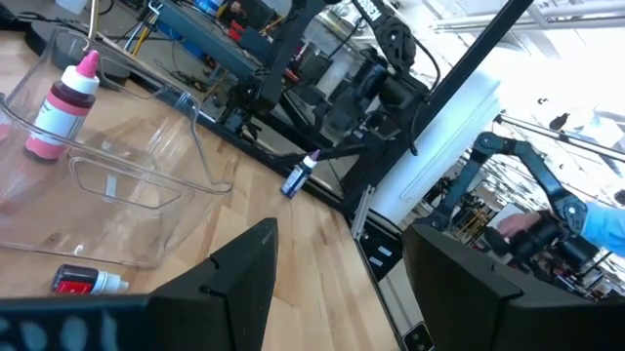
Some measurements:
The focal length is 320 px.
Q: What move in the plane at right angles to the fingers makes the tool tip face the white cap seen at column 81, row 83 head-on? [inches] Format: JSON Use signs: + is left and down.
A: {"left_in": 7.9, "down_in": -1.7}
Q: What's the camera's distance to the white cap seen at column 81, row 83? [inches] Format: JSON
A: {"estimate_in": 10.0}
